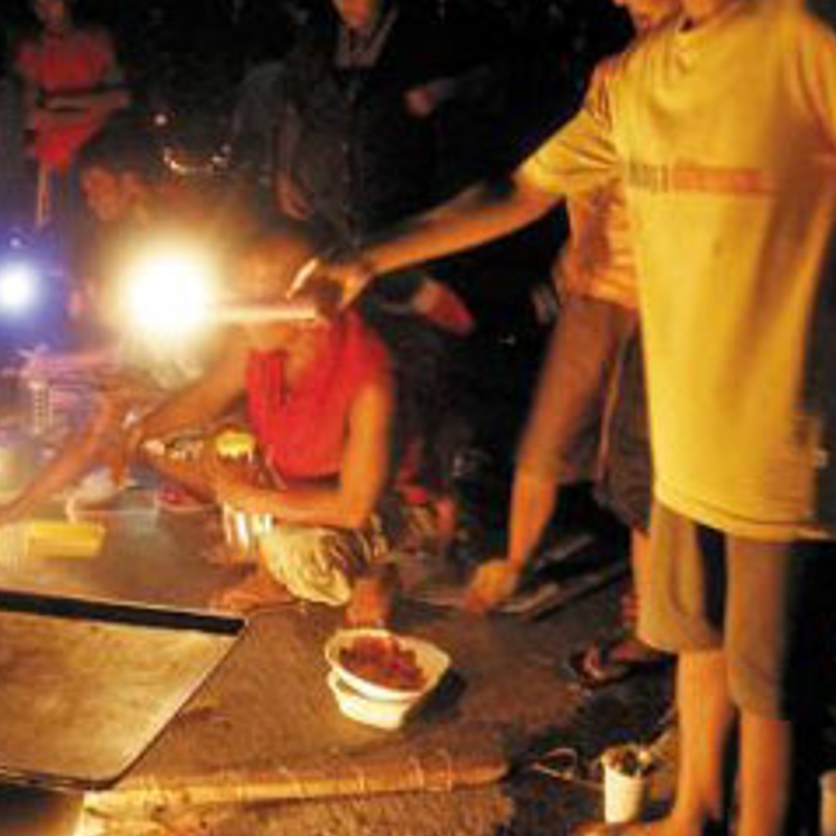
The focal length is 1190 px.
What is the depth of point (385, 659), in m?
4.750
